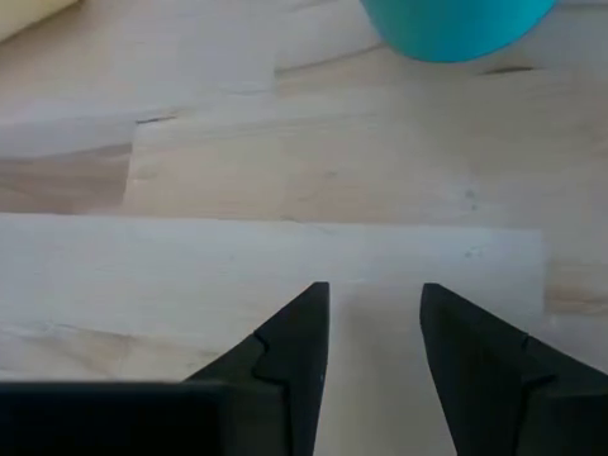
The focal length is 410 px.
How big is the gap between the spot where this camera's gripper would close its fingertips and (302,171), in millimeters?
41

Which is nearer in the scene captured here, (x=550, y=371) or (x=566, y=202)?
(x=550, y=371)

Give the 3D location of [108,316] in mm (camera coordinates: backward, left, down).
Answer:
(-136, 62, 28)

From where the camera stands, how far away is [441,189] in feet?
0.327

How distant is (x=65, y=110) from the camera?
16.5 centimetres

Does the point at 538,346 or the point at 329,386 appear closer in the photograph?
the point at 538,346

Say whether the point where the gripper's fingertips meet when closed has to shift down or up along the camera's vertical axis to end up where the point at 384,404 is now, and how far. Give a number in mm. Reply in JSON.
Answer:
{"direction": "down", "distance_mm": 24}

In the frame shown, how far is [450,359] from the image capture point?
84 mm

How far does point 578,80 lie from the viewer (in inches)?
3.52

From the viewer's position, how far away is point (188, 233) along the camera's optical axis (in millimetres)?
126

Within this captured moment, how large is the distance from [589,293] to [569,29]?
6.2 centimetres

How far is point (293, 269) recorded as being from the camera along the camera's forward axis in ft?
0.366

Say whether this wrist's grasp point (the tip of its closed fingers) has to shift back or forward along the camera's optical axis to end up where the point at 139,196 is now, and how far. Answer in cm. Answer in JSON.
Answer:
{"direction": "forward", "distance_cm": 3.1}

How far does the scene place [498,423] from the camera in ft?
0.209

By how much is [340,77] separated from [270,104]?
23 mm

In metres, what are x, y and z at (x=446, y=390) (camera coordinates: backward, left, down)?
(-0.086, -0.031, 0.035)

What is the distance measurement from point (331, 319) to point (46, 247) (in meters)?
0.110

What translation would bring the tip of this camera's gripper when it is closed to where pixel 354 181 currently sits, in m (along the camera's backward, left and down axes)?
(-0.002, 0.006, -0.031)

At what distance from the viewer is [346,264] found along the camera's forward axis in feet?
0.352

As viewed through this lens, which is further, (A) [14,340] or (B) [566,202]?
(A) [14,340]

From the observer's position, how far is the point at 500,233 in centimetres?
9.2

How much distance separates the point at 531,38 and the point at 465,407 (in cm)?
8.7

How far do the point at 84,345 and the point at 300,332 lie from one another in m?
0.098

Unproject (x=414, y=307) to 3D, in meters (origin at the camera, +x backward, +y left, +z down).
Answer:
(-0.098, -0.027, 0.019)

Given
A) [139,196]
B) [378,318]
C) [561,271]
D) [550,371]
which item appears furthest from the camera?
[139,196]

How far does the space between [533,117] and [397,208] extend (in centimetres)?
3.9

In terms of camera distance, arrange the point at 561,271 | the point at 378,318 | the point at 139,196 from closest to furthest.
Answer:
1. the point at 561,271
2. the point at 378,318
3. the point at 139,196
